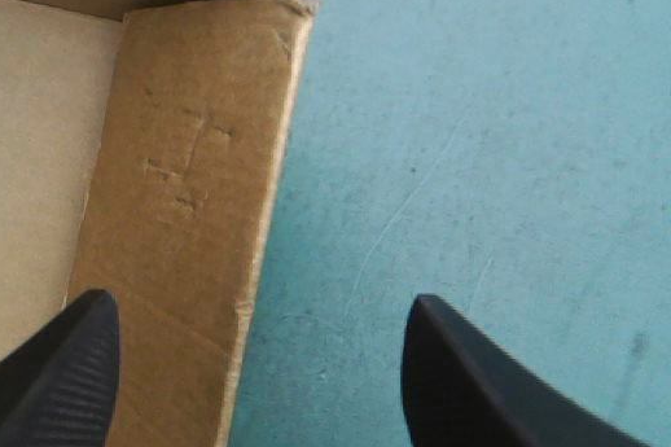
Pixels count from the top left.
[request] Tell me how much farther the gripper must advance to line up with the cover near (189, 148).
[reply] 7.0 cm
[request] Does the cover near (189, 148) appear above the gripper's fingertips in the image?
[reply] yes
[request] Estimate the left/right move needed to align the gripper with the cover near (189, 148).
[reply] left by 2.0 cm
